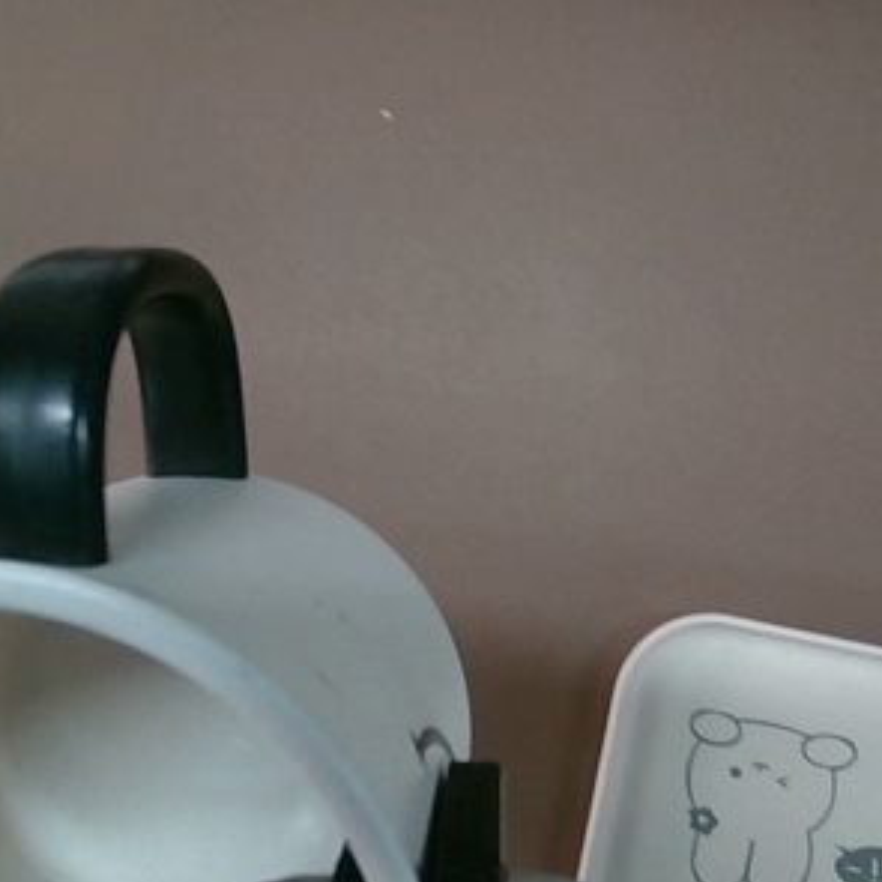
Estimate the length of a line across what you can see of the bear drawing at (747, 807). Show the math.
True span ~ 4.9 cm
Endpoints: (690, 796), (825, 824)
Span in pixels = sqrt((825 - 690)**2 + (824 - 796)**2) = 138 px
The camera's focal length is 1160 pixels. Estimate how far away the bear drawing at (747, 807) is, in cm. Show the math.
Distance from the camera = focal length * true span / span in pixels = 1160 * 4.9 / 138 = 41.2 cm
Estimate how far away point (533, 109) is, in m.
0.437
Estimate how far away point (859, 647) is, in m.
0.407
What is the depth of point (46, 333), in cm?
13.1
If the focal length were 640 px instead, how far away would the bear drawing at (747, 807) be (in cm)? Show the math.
Distance from the camera = focal length * true span / span in pixels = 640 * 4.9 / 138 = 22.7 cm
